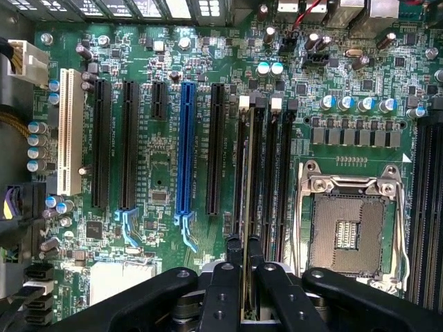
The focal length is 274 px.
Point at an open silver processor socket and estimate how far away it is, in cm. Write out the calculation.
Pixel: (350, 225)
Edge pixels: (292, 223), (404, 228)
Size in pixels = sqrt((404 - 292)^2 + (228 - 223)^2) = 112 px
Actual size: about 7.7 cm
Distance from the camera = focal length * actual size / size in pixels = 274 * 7.7 / 112 = 18.8 cm
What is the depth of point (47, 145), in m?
0.20
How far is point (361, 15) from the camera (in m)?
0.17
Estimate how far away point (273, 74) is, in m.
0.19
